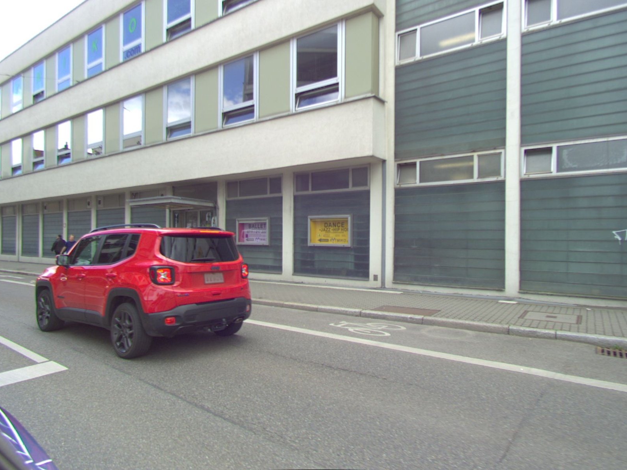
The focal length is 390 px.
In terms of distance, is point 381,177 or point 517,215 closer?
point 517,215

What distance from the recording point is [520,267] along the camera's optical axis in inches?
361

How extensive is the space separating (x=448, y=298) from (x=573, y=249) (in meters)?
2.92

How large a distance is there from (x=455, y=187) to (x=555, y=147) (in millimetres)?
2388

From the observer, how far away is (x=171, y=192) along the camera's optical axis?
56.3ft

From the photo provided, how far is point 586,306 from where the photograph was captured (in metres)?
8.01

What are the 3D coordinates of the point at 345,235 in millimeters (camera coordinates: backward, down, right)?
(-12383, 5, 1013)

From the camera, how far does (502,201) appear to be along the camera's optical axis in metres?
9.42

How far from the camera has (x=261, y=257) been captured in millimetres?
5317

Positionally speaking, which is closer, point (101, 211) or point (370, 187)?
point (370, 187)

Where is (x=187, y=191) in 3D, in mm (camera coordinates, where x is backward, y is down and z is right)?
(-17848, -1923, -5692)

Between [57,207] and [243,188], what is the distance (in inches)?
626

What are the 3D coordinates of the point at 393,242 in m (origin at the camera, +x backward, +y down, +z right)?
(-11.02, 0.21, 2.27)

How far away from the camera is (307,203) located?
1293cm

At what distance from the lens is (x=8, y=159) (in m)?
26.3

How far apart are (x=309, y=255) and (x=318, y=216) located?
1243mm

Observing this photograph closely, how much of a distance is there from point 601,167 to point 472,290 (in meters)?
3.83

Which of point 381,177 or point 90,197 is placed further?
point 90,197

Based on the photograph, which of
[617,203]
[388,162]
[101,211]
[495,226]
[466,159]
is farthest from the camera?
[101,211]

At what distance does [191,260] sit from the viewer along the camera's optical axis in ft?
14.8

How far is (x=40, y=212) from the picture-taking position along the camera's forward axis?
82.7 ft

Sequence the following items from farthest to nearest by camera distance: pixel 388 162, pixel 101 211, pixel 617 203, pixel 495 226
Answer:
pixel 101 211, pixel 388 162, pixel 495 226, pixel 617 203

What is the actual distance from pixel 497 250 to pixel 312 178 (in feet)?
19.9
